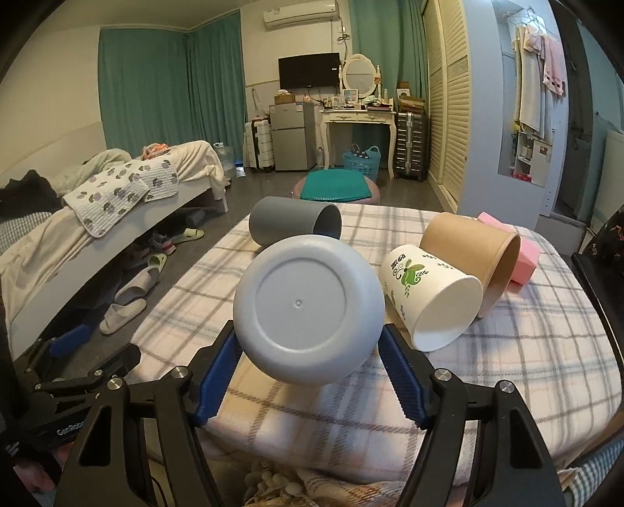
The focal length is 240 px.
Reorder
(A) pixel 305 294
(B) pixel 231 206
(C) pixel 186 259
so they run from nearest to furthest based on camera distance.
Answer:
(A) pixel 305 294 < (C) pixel 186 259 < (B) pixel 231 206

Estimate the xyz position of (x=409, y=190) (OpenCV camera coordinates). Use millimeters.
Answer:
(877, -651, 1980)

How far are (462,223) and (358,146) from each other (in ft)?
8.469

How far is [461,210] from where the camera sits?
118.4cm

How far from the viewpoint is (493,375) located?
142mm

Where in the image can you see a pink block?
(526,257)

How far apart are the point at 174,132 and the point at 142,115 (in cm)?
60.8

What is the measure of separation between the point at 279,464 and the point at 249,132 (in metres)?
2.942

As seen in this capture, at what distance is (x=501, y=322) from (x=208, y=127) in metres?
3.836

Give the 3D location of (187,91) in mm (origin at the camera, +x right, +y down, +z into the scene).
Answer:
(-1840, -2517, 2523)

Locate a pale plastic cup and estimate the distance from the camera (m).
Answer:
(308, 308), 0.095 m

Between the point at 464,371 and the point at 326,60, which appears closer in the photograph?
the point at 464,371

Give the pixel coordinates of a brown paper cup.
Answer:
[472,254]

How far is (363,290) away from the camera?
0.318 ft

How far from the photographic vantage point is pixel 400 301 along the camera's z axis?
178mm

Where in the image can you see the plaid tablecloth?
(507, 371)

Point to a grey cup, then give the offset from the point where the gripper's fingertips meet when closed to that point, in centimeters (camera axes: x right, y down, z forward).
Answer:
(288, 226), offset (-2.7, -7.6, 13.5)

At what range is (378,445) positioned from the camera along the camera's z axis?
0.119m

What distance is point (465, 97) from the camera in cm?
95.9

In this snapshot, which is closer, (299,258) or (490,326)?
(299,258)

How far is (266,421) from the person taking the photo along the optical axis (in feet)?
0.460

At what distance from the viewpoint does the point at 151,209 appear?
1.070m
